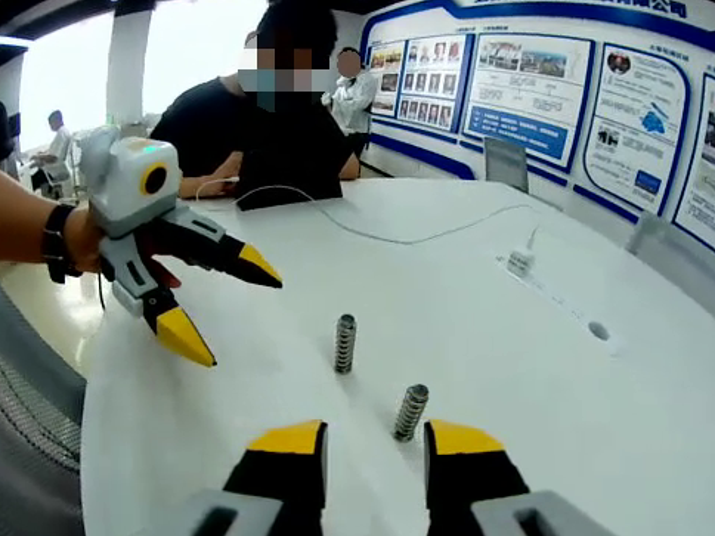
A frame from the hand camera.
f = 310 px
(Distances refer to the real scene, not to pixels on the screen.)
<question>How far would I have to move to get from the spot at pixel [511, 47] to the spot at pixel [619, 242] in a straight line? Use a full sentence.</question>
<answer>The actual distance between the spot at pixel [511, 47] and the spot at pixel [619, 242] is close to 5.9ft.</answer>
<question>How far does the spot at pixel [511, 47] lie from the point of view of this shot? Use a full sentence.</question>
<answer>In this image, the depth of the spot at pixel [511, 47] is roughly 6.2ft.</answer>
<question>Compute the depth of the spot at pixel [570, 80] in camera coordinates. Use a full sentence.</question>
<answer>In camera coordinates, the spot at pixel [570, 80] has a depth of 5.0ft.</answer>
